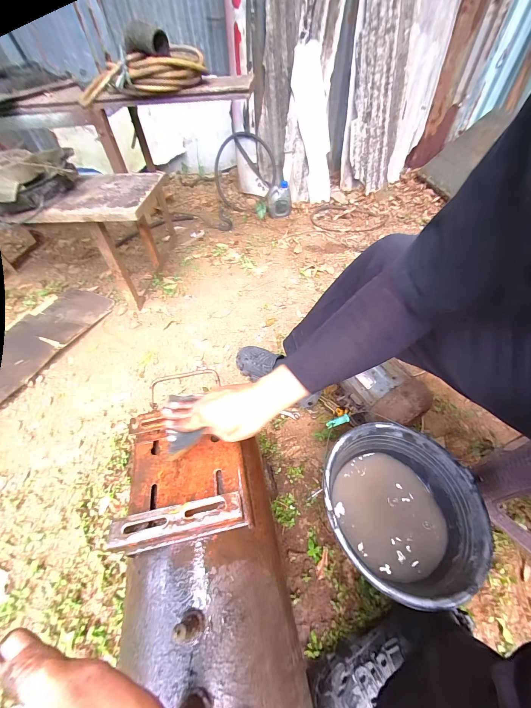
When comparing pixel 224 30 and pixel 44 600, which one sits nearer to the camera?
pixel 44 600

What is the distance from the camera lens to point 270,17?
3.563ft

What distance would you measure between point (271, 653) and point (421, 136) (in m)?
2.014

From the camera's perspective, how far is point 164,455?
1.449ft

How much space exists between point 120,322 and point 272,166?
1324 millimetres

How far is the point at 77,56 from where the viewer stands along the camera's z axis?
4.146 feet

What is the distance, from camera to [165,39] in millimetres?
686

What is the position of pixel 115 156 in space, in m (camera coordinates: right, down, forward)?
(-0.486, -0.641, 0.898)

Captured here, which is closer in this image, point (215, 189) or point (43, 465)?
point (43, 465)

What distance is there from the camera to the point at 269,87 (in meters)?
1.363

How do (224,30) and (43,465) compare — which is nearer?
(43,465)

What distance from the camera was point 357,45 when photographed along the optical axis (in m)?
1.040

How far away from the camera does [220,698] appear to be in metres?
0.288

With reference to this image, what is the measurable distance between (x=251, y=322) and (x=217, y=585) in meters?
0.835

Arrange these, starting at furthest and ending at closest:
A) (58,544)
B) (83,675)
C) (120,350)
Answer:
(120,350)
(58,544)
(83,675)

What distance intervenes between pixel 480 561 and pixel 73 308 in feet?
4.404

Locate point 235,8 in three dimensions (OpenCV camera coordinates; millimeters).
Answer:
(-125, -1433, 1145)

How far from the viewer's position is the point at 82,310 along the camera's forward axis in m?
1.070

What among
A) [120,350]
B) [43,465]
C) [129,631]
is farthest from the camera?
[120,350]

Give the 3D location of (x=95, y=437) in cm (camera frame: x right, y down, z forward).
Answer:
(-48.2, 23.5, 78.0)

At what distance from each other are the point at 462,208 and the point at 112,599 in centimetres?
84.9

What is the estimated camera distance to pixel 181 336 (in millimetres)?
1030

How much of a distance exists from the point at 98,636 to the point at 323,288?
46.34 inches
